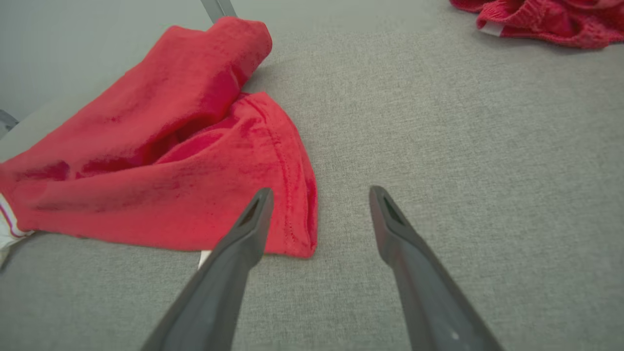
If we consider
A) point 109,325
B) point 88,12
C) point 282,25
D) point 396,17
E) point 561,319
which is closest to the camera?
point 561,319

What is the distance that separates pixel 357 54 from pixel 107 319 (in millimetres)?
313

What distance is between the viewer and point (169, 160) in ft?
0.59

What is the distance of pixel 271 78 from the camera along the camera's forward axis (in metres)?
0.26

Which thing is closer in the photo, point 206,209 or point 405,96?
point 206,209

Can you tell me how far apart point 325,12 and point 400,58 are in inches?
7.13

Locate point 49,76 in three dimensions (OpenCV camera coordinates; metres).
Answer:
(-0.914, -0.347, 0.779)

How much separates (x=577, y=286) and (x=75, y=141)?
14.12 inches

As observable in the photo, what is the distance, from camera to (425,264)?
0.236 ft

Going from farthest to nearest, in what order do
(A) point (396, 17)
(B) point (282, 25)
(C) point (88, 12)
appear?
(C) point (88, 12), (B) point (282, 25), (A) point (396, 17)

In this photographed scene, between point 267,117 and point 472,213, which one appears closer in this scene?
point 472,213

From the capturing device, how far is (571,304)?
112 millimetres

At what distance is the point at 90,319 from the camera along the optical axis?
16.9 centimetres

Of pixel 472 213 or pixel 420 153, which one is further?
pixel 420 153

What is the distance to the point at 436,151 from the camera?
16.6 centimetres

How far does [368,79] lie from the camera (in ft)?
0.73

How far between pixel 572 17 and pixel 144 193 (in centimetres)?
35.7

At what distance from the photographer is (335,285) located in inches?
5.56

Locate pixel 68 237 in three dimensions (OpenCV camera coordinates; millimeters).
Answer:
(-224, 56, 210)

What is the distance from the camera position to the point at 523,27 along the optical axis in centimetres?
19.9

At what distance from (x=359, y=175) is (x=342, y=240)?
0.05 m

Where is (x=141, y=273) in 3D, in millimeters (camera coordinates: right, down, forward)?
(-128, 73, 175)

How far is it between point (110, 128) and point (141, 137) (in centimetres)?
4.8
